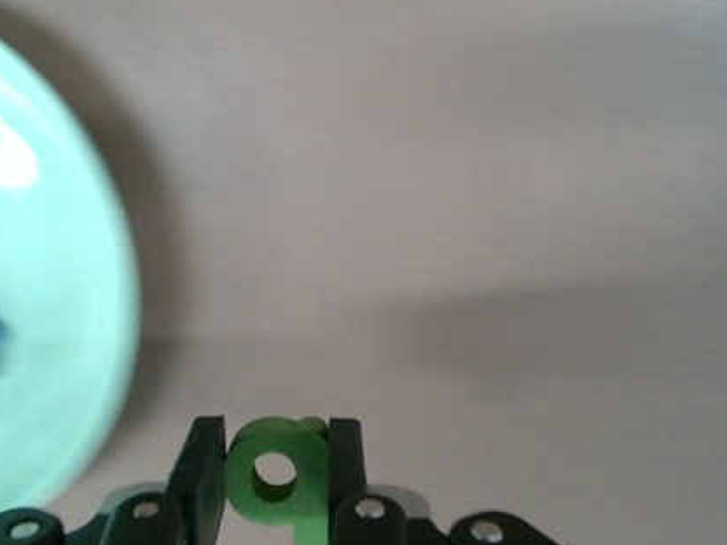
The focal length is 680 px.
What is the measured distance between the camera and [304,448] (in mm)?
153

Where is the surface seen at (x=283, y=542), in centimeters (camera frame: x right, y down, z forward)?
(-3.1, 10.3, 26.4)

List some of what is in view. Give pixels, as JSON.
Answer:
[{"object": "small green lowercase letter", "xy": [276, 469]}]

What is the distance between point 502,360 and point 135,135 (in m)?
0.149

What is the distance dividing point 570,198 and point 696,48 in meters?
0.059

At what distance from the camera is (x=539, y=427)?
245 millimetres

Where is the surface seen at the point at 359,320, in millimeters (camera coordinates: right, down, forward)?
(-2, 17, 239)

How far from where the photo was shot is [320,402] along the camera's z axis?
248 millimetres

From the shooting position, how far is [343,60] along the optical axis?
8.53 inches

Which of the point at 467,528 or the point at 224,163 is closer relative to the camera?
the point at 467,528

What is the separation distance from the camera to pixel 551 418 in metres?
0.244

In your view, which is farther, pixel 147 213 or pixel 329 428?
pixel 147 213

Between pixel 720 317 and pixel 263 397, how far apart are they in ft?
0.518

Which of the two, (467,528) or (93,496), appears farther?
(93,496)

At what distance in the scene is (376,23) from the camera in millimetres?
213

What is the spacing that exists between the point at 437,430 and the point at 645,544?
8.4cm

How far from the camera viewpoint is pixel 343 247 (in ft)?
0.763

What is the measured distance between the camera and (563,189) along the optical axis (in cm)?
22.4
